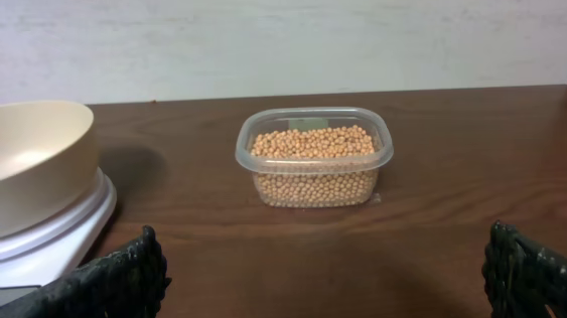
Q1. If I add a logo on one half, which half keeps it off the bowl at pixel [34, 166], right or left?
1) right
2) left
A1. 1)

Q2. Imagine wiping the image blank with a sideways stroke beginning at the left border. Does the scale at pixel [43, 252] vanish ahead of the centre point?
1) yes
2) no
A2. 1)

